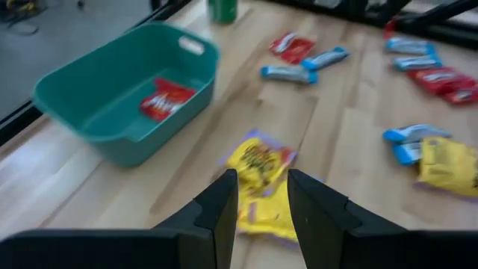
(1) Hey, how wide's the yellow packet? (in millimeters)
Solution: 63 mm.
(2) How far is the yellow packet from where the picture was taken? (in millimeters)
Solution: 290 mm.
